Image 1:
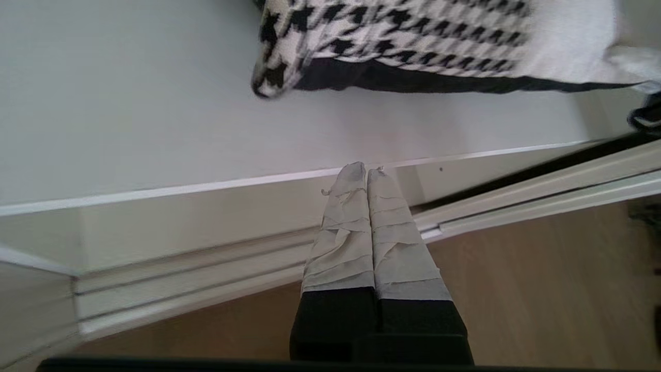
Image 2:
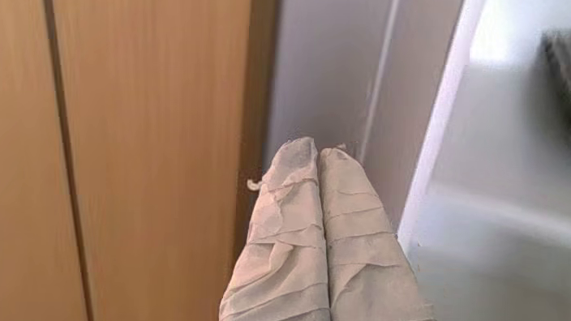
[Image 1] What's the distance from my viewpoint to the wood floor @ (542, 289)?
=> 1.138 m.
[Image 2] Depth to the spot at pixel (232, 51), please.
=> 0.416 m.
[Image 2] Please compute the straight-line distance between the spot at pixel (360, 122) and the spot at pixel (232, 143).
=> 0.132 m.
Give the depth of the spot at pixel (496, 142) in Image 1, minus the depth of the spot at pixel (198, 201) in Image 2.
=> -0.115 m.
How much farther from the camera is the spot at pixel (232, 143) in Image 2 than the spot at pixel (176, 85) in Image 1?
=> 0.226 m.
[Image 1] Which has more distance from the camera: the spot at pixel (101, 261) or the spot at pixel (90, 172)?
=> The spot at pixel (101, 261).
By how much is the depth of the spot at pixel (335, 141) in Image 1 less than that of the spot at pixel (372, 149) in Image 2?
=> 0.241 m.
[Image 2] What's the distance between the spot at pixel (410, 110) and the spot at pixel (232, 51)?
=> 0.178 m.
